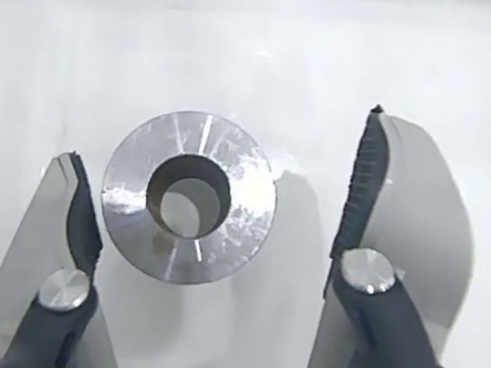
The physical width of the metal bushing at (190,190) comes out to 4 cm.
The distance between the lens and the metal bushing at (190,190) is 12 cm.
